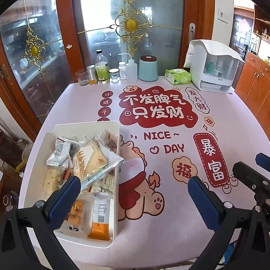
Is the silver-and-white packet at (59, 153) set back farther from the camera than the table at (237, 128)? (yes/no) No.
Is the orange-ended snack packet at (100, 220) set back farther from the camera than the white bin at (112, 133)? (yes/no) No.
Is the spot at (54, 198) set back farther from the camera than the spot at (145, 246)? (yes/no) No.
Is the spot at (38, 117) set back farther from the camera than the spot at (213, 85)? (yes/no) Yes.
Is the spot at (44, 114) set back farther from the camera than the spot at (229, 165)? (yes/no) Yes.
